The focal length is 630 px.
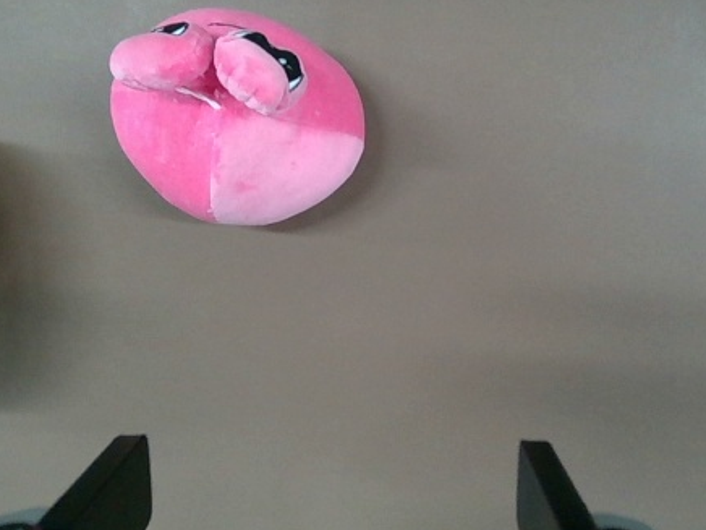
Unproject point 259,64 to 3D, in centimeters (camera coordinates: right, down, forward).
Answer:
(-5.4, -11.8, 36.4)

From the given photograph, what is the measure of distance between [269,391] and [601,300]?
1.034 ft

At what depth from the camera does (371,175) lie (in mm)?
547

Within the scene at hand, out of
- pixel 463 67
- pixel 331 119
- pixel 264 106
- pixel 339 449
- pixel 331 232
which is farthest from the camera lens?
pixel 339 449

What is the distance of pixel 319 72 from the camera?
1.507ft

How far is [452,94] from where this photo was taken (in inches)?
20.75

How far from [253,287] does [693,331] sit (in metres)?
0.402

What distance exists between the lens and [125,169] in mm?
560

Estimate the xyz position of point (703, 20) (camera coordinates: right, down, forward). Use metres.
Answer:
(0.295, -0.206, 0.499)

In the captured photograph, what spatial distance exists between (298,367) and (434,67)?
29.6 cm

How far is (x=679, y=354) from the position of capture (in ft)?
1.845

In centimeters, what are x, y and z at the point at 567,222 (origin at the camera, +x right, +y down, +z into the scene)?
(19.0, -3.7, 54.4)

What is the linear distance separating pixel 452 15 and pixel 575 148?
6.12 inches

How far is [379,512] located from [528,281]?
10.45 inches

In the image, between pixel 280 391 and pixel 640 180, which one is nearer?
pixel 640 180

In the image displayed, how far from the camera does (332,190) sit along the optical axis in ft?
1.633

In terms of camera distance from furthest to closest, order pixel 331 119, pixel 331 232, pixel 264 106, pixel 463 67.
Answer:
1. pixel 331 232
2. pixel 463 67
3. pixel 331 119
4. pixel 264 106

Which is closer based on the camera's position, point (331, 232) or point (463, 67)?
point (463, 67)

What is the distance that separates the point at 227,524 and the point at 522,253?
15.15 inches

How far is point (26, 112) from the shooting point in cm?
55.5

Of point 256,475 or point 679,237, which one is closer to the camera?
point 679,237

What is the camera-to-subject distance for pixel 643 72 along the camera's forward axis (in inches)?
20.15

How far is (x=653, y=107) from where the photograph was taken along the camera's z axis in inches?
20.37
